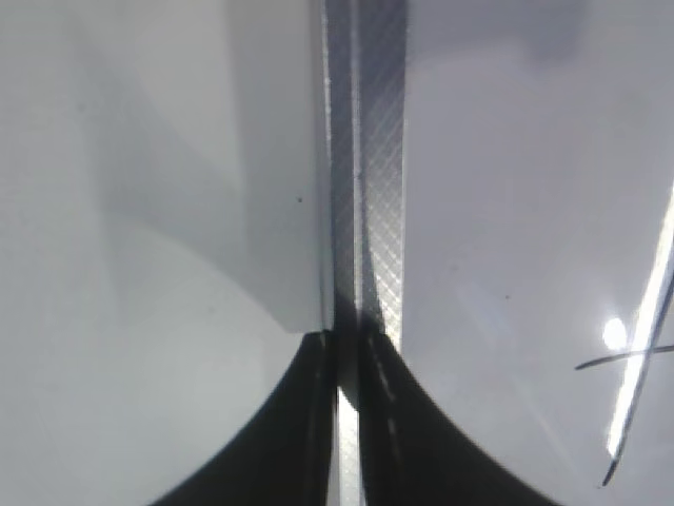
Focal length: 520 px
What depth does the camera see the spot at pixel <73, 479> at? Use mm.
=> 159 millimetres.
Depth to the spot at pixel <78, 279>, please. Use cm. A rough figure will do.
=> 13 centimetres.
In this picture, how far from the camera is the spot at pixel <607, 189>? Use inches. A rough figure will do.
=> 6 inches.
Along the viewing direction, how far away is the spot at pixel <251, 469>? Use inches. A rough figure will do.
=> 3 inches.
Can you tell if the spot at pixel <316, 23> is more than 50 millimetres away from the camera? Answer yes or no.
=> Yes.
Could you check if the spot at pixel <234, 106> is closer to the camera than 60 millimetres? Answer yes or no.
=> No.
